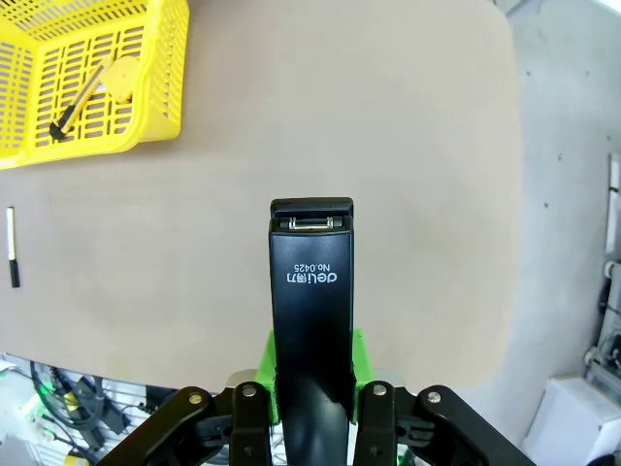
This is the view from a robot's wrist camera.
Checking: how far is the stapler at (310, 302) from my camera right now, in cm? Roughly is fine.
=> 11 cm
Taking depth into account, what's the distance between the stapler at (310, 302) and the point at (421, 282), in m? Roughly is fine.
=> 0.38 m
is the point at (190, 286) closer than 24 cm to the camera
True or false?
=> false
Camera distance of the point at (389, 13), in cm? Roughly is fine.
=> 40 cm
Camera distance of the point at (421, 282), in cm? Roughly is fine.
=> 45 cm
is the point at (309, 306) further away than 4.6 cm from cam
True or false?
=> true
